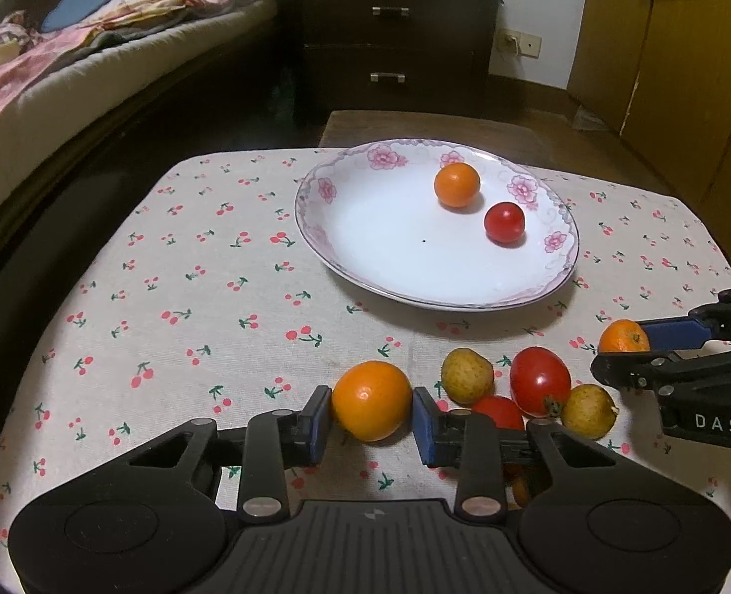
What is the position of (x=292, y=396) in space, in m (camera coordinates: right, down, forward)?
(-0.035, 0.047, 0.171)

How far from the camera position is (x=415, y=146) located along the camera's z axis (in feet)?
0.943

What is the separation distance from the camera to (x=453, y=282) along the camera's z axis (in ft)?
0.712

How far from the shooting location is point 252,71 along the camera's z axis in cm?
64.6

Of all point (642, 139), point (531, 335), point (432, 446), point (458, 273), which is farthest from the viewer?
point (642, 139)

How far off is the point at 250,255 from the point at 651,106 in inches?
43.20

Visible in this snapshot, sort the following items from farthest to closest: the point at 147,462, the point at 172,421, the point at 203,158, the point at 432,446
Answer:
the point at 203,158 → the point at 172,421 → the point at 432,446 → the point at 147,462

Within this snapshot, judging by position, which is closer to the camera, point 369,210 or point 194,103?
point 369,210

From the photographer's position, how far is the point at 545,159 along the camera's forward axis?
38.0 centimetres

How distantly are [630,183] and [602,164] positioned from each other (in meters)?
0.132

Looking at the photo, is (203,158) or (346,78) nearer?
(203,158)

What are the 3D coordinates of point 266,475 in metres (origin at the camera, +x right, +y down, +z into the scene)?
(-0.021, 0.038, 0.072)

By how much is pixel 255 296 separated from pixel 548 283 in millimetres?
168

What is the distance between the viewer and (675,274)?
0.234 metres

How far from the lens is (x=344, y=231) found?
0.240 m

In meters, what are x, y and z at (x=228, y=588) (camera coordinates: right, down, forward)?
(-0.020, 0.041, 0.038)

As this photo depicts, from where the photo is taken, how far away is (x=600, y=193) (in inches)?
11.49

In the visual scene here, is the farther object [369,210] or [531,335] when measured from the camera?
[369,210]

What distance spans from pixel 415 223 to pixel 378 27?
0.833 meters

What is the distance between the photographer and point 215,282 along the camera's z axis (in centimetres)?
22.0

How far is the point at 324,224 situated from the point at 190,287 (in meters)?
0.094

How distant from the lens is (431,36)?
2.582ft

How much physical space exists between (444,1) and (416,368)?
0.967 metres
